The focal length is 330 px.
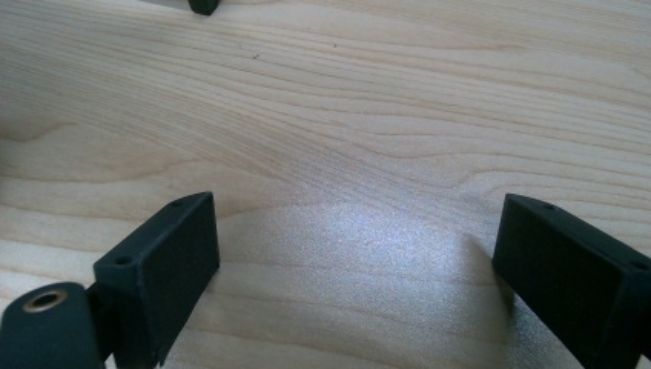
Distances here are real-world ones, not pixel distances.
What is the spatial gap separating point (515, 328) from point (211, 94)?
13.0cm

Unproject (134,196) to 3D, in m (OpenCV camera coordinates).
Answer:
(-0.063, 0.003, 0.110)

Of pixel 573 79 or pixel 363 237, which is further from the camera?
pixel 573 79

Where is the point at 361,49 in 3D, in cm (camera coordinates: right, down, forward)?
(1.6, -5.9, 14.4)

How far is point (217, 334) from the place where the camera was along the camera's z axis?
0.09 meters

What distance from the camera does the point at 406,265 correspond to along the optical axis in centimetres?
10.1

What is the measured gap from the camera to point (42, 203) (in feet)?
0.36

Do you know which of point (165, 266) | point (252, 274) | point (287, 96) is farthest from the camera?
point (287, 96)

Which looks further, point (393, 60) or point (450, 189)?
point (393, 60)

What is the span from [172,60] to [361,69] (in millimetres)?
79

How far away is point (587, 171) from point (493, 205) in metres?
0.04

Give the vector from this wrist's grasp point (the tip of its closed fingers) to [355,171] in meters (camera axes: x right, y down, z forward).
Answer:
(0.002, -0.013, 0.003)

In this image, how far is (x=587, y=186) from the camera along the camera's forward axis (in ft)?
0.38

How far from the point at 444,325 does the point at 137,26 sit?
0.17 m

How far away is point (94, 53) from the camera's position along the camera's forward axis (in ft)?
0.46

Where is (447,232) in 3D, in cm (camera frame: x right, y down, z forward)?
(3.9, 1.5, 10.6)

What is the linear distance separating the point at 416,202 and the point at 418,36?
0.08 metres

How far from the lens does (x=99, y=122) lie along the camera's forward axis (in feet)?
0.41

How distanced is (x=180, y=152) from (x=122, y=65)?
54 mm

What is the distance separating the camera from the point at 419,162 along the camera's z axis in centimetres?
11.8

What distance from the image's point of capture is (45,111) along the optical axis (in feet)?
0.41

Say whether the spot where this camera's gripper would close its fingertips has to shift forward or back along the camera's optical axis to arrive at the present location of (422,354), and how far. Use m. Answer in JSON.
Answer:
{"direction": "back", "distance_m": 0.023}

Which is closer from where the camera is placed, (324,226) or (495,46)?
(324,226)

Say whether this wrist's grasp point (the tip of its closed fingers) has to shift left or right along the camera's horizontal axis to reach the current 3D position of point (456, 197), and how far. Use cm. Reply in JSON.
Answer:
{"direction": "right", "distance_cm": 3.6}

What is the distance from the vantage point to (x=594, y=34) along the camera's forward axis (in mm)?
152

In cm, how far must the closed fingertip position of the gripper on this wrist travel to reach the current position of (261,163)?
3.5

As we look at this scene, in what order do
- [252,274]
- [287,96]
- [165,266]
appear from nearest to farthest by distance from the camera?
[165,266] < [252,274] < [287,96]
